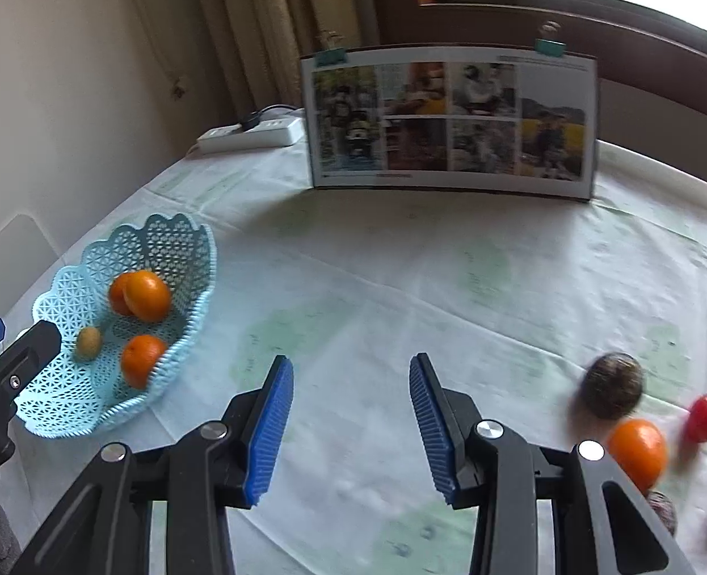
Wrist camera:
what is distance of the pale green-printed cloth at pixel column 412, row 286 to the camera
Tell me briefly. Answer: Roughly 24.6 centimeters.
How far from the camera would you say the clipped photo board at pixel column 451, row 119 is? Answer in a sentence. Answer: That's 28.6 centimeters.
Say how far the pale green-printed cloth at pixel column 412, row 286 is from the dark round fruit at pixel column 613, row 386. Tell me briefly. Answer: About 15.2 centimeters, straight-line.
